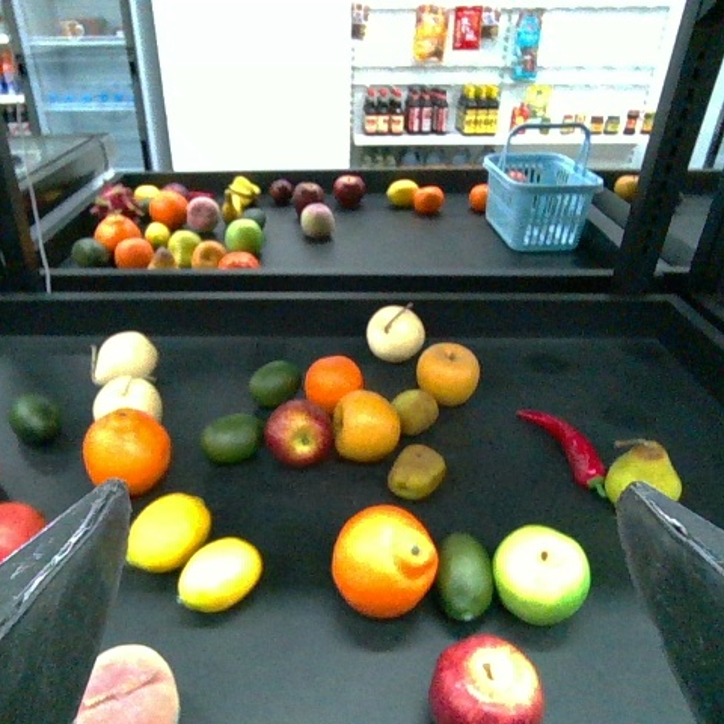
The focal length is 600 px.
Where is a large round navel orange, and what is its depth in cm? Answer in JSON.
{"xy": [383, 561], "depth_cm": 50.7}
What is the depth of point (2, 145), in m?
0.903
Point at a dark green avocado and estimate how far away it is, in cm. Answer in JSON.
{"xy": [465, 575], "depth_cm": 53.1}
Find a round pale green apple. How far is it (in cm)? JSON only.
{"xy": [539, 572], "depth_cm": 51.4}
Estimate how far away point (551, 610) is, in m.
0.507
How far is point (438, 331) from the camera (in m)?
0.997
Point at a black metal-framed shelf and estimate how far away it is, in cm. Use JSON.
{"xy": [682, 377], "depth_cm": 87.6}
